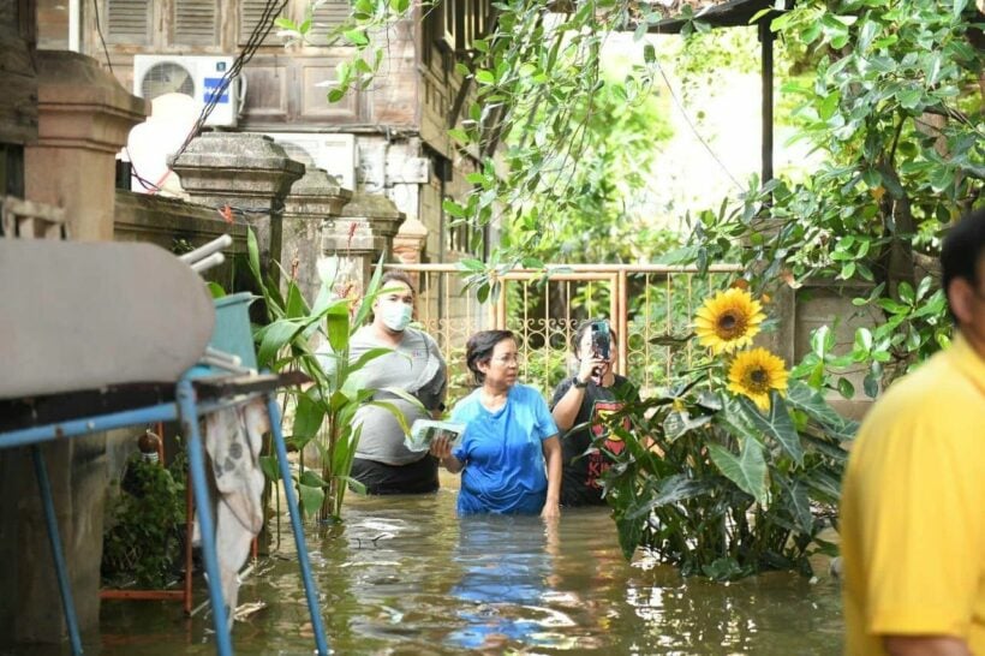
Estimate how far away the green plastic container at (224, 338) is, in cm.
562.5
